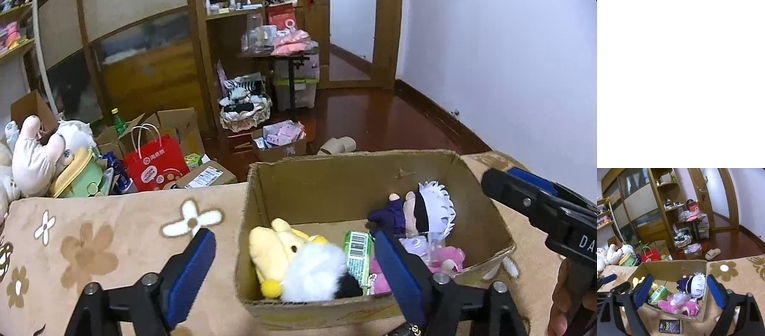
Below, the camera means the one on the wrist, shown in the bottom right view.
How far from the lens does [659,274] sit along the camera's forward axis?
301 mm

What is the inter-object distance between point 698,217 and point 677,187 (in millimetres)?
717

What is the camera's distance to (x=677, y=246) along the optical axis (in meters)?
1.229

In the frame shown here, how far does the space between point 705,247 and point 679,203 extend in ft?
2.829

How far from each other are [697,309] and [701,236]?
54.45 inches

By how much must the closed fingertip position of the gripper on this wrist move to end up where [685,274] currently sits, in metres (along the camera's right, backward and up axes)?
(0.015, -0.123, -0.032)

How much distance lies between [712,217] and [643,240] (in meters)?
1.550

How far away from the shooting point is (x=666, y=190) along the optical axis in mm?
1075

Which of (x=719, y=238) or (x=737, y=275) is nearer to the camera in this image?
(x=737, y=275)

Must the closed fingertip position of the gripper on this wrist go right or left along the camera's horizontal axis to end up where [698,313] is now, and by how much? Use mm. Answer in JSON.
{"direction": "right", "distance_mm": 30}

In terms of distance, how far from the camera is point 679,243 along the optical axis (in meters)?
1.181

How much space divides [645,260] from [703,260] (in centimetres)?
89.7

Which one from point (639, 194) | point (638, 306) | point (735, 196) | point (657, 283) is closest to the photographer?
point (638, 306)

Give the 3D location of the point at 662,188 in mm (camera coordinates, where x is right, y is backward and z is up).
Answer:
(-302, -960, 1033)

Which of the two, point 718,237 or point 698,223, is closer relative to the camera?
point 698,223

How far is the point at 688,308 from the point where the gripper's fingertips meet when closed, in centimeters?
10.3

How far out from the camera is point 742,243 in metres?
1.089

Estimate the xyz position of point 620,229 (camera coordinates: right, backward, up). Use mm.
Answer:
(-1374, -1396, 525)

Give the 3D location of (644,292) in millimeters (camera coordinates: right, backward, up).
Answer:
(-44, -80, -48)

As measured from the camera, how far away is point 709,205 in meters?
1.401

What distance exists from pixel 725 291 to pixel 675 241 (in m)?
1.176

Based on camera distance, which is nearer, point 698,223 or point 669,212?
point 698,223

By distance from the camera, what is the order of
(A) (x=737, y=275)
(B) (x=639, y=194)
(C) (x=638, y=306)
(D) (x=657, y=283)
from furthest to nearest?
(B) (x=639, y=194) → (D) (x=657, y=283) → (A) (x=737, y=275) → (C) (x=638, y=306)

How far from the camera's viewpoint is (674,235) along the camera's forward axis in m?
1.338

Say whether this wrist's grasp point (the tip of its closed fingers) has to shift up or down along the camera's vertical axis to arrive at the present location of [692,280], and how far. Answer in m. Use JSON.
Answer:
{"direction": "down", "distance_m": 0.042}

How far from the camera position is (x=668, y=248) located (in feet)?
4.724

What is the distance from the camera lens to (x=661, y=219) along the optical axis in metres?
1.227
